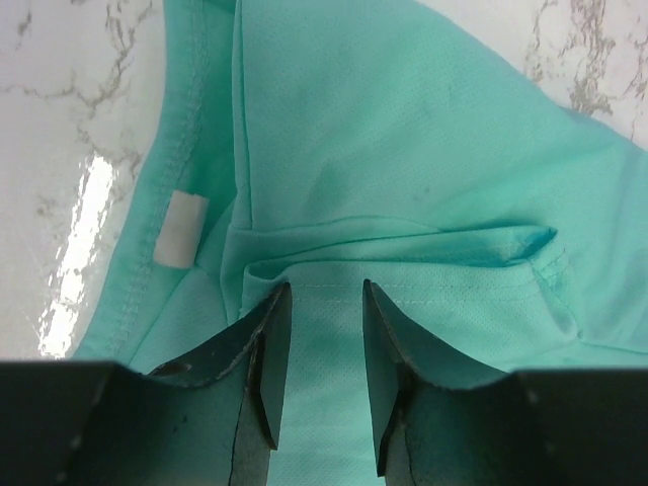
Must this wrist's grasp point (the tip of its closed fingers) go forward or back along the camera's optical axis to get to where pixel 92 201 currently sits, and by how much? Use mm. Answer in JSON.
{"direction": "back", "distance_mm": 18}

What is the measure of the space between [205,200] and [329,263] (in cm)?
5.3

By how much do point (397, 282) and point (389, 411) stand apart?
0.300ft

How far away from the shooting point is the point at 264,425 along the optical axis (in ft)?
0.295

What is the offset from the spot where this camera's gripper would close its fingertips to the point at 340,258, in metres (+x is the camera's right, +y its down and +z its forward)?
(0.006, -0.013, 0.014)

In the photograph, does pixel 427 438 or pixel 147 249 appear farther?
pixel 147 249

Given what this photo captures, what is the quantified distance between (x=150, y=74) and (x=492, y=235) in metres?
0.154

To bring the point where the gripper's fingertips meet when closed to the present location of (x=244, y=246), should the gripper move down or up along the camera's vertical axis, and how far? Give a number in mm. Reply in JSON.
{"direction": "up", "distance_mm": 18}

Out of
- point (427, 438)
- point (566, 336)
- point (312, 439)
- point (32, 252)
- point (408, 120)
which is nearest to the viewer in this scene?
point (427, 438)

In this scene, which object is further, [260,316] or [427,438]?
[260,316]

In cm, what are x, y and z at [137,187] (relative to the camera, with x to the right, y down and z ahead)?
(-6.6, -2.0, 13.5)

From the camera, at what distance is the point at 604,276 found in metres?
0.219

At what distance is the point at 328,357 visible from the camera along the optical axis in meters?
0.164

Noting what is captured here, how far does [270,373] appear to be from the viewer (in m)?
0.097

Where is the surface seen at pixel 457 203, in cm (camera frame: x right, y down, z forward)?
(5.7, -1.9, 17.7)

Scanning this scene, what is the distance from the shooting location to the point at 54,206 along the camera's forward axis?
12.8 cm

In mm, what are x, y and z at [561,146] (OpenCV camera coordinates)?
(111, -47, 188)

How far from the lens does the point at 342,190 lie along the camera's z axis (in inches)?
6.13

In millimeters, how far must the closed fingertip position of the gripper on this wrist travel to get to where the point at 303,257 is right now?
18

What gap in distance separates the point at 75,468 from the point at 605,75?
26.5 cm

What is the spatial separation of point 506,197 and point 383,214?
6.4 centimetres

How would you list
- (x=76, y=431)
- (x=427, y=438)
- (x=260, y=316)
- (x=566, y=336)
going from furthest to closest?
1. (x=566, y=336)
2. (x=260, y=316)
3. (x=427, y=438)
4. (x=76, y=431)

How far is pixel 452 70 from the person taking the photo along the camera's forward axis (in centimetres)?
15.8

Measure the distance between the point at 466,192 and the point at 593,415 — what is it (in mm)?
155

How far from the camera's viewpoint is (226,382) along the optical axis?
6.4 cm

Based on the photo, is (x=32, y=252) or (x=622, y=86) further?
(x=622, y=86)

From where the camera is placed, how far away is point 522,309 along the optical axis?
0.599ft
